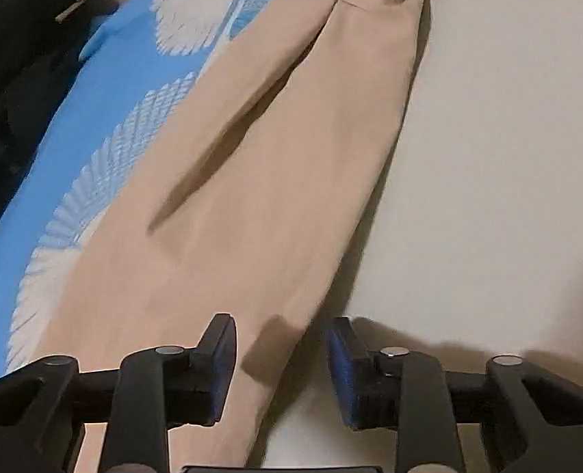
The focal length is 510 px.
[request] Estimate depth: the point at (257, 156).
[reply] Its depth is about 0.216 m.
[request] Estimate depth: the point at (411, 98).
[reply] Its depth is about 0.179 m.
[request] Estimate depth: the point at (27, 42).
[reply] Its depth is about 0.568 m.
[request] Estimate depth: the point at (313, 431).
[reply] Its depth is about 0.145 m.
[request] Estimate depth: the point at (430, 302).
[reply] Its depth is about 0.139 m.
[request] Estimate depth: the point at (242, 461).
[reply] Its depth is about 0.148 m.
